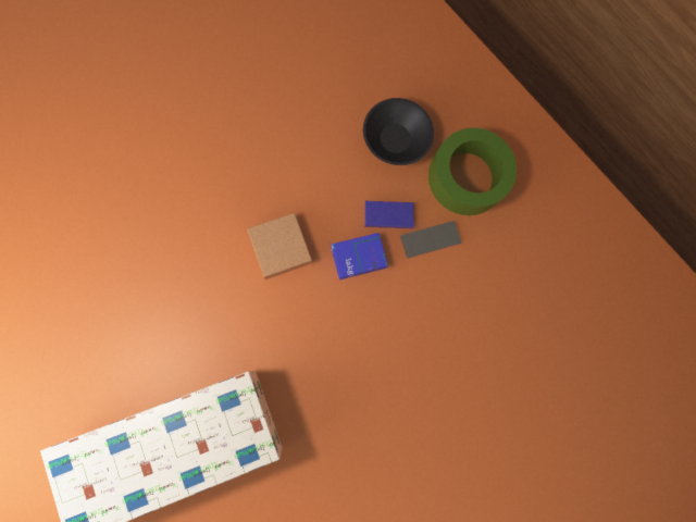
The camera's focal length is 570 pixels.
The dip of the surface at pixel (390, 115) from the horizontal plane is 43 deg.
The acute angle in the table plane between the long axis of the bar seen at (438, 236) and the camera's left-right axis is 16 deg.
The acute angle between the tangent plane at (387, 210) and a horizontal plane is 0 deg.
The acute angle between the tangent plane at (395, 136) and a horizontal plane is 0 deg.
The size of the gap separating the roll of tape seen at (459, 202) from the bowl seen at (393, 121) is 1 cm.
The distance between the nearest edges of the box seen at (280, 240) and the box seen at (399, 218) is 9 cm.
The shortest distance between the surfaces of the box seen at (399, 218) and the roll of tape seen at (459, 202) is 3 cm.
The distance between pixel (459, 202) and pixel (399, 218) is 9 cm.
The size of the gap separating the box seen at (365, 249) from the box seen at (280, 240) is 3 cm.
